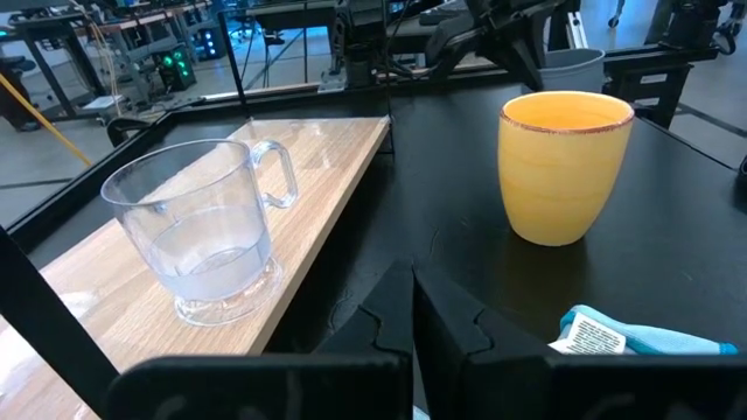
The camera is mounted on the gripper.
Can you tell how far the orange mug is from the camera?
approximately 0.253 m
Kindly provide the distance between the light blue cloth at pixel column 636, row 336 and the wooden shelf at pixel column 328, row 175.
approximately 0.274 m
The light blue cloth or the wooden shelf, farther from camera?
the wooden shelf
